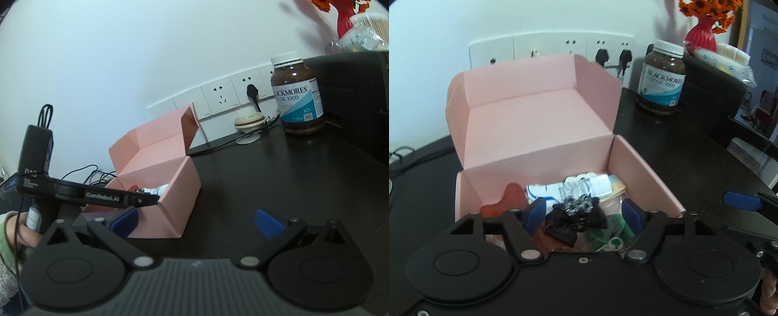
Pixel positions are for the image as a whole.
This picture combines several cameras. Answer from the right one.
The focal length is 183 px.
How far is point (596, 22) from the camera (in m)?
0.341
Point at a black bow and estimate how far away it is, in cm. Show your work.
Pixel: (576, 219)
Opposite edges: (546, 234), (599, 206)
Size in the image = √((599 - 546)² + (234 - 206)²) = 60 px
Real size ≈ 5.0 cm
Distance from the camera = focal length · real size / size in the image = 183 · 5.0 / 60 = 15.2 cm
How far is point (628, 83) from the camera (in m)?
0.505
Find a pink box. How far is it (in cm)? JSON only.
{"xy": [644, 170], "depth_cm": 16.7}
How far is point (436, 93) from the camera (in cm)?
24.0
